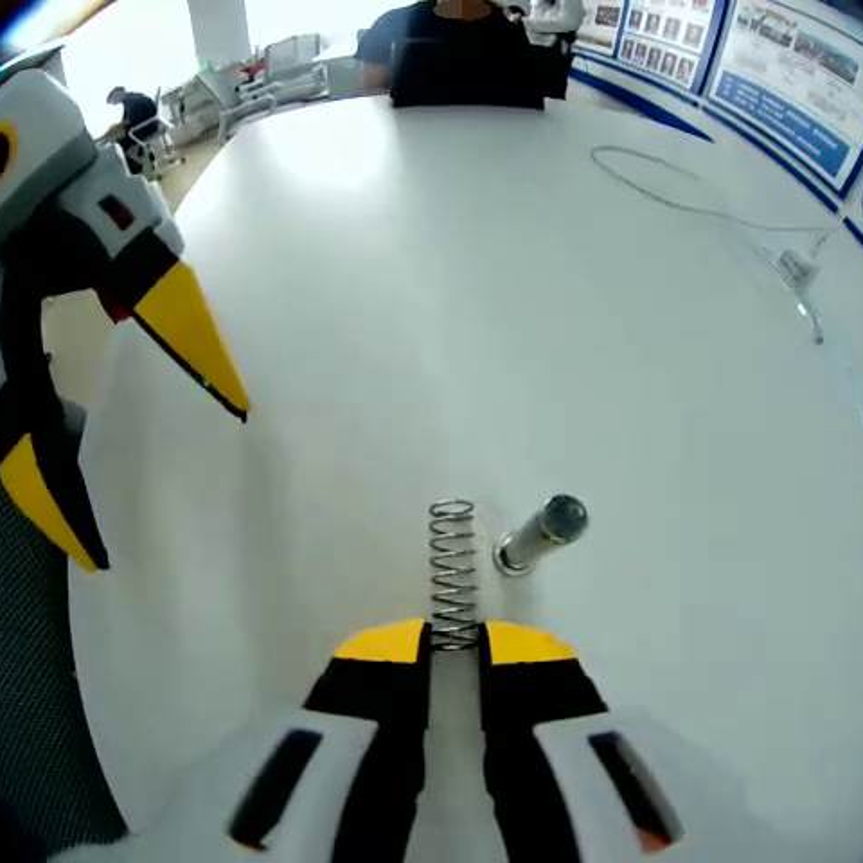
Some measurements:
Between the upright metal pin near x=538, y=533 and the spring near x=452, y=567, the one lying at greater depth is the spring.
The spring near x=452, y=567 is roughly 1.6 cm across.
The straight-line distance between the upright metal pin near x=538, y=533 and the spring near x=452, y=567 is 5.2 cm.
